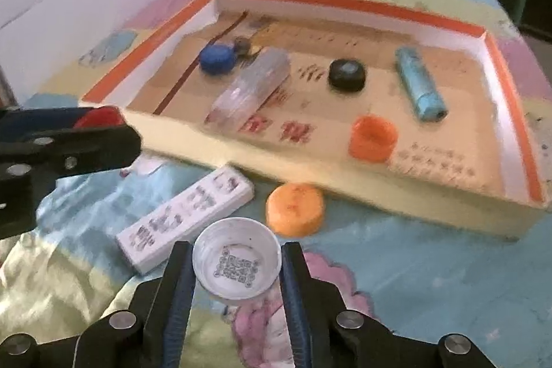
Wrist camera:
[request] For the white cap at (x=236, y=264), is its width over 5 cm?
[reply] no
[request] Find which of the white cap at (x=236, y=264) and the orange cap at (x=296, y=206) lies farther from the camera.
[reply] orange cap
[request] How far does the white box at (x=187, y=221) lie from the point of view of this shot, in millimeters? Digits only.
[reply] 182
